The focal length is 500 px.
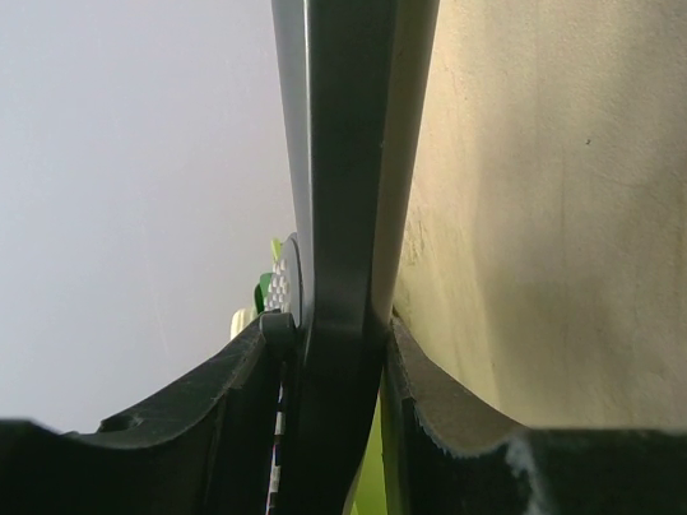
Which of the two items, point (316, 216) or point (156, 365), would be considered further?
point (156, 365)

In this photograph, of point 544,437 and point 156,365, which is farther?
point 156,365

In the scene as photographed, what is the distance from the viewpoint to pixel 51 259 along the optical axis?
0.613 metres

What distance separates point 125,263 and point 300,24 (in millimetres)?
624

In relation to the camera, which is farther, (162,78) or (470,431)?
(162,78)

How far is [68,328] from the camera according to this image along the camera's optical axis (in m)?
0.622

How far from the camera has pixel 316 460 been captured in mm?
116

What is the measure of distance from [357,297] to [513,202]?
0.111 m

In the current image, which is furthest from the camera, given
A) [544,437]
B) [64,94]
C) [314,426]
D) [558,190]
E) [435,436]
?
[64,94]

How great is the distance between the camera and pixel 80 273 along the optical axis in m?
0.621

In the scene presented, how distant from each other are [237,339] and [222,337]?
56.4 cm

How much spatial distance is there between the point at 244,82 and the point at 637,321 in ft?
1.972

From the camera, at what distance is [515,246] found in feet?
0.619

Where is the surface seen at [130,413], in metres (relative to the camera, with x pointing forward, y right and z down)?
(0.077, -0.032, 0.024)

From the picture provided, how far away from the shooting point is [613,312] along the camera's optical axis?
0.141 m

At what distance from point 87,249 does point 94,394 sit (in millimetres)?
183

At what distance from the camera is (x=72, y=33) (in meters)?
0.601

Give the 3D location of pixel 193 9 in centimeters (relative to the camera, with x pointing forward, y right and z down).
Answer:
(62.4, -19.0, -31.4)

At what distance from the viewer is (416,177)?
11.09 inches

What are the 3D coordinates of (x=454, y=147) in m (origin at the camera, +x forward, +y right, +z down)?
(0.225, 0.051, -0.051)

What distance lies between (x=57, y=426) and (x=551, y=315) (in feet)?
2.140

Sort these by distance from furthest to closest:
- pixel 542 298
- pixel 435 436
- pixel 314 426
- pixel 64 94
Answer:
pixel 64 94, pixel 542 298, pixel 314 426, pixel 435 436

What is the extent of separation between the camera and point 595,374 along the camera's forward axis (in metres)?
0.155
